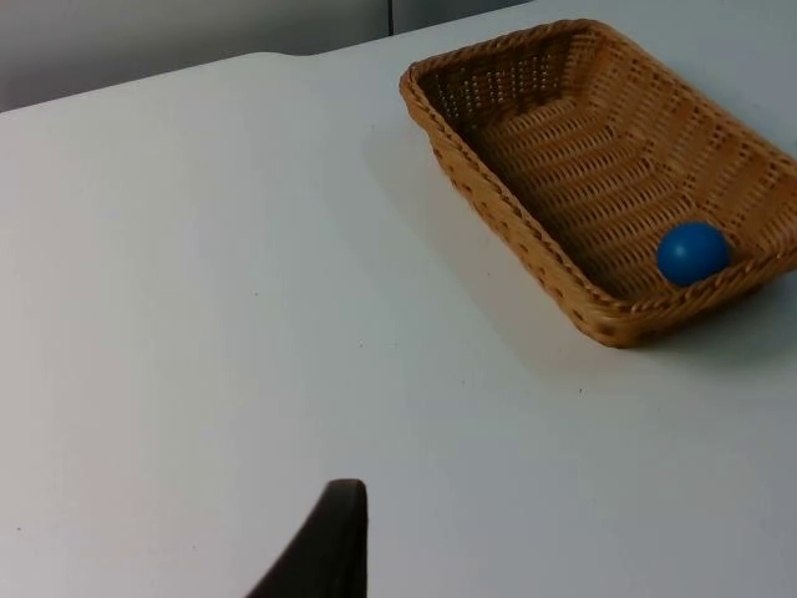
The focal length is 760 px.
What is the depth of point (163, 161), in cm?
62.6
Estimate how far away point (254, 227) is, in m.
0.57
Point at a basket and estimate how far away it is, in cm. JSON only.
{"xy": [599, 161], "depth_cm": 59.0}
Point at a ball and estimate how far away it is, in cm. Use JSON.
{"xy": [691, 252], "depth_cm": 47.6}
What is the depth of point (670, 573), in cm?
39.0
